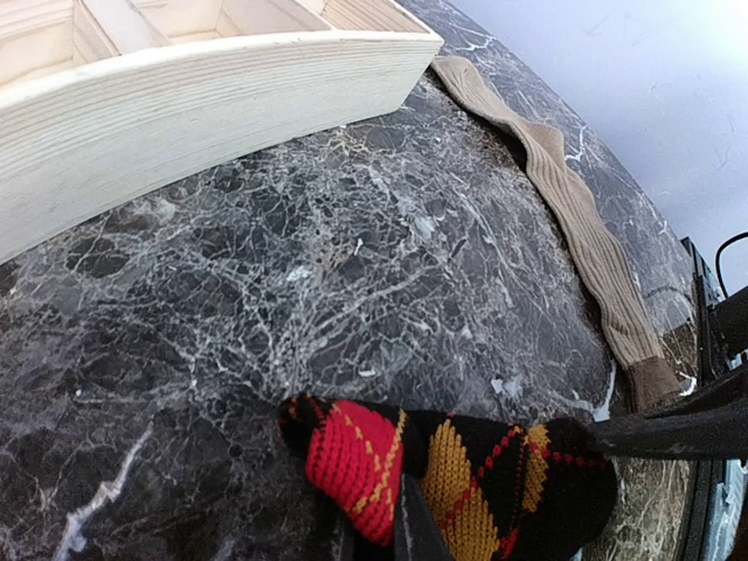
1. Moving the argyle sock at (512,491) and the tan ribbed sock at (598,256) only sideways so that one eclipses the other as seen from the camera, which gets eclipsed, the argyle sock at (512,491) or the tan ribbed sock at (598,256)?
the tan ribbed sock
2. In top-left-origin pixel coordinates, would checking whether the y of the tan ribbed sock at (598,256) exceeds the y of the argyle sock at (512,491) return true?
no
